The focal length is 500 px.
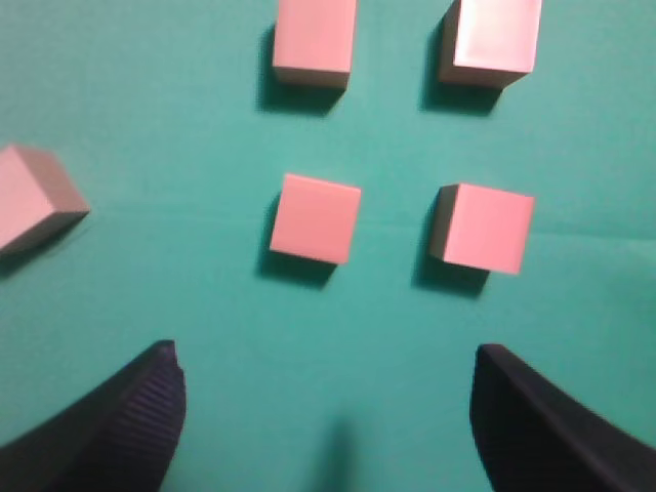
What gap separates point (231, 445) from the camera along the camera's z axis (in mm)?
226

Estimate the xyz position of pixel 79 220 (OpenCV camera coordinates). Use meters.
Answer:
(-0.110, -0.003, 0.223)

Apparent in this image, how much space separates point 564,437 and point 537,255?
0.156 metres

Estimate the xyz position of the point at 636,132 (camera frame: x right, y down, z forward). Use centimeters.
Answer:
(13.4, -4.1, 22.2)

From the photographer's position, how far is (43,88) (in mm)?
221

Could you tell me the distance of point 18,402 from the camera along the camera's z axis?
0.226 metres

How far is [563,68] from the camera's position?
0.221 meters

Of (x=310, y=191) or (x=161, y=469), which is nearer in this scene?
(x=161, y=469)

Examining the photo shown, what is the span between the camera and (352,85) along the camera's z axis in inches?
8.65

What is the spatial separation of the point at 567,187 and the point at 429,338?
0.295 ft

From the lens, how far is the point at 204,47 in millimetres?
220

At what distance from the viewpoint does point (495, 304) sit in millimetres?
224

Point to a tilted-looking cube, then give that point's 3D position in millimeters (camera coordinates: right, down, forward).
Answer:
(31, 200), at (-112, -10, 190)

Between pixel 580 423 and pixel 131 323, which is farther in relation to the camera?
pixel 131 323

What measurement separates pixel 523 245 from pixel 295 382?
0.114 meters

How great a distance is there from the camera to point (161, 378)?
10.2cm

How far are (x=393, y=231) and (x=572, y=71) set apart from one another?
0.104 meters

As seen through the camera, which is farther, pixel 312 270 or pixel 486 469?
pixel 312 270
